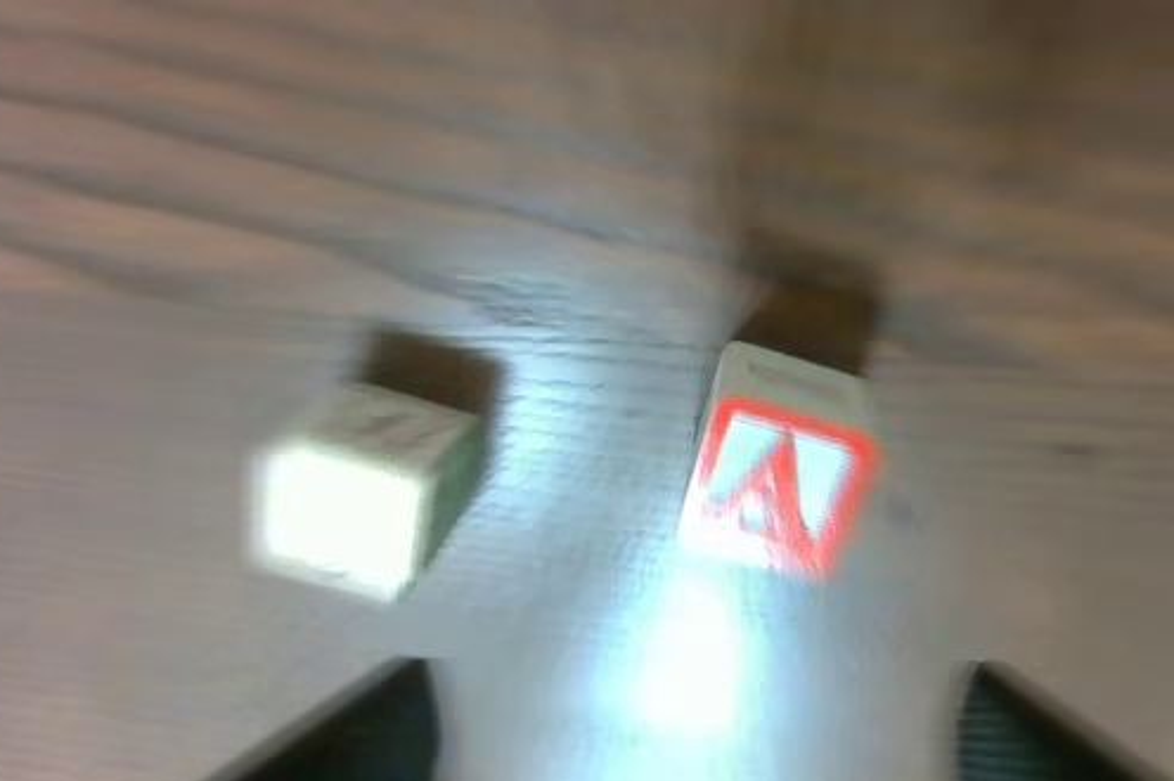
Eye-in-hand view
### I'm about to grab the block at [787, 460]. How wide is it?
It's about 3.0 cm across.

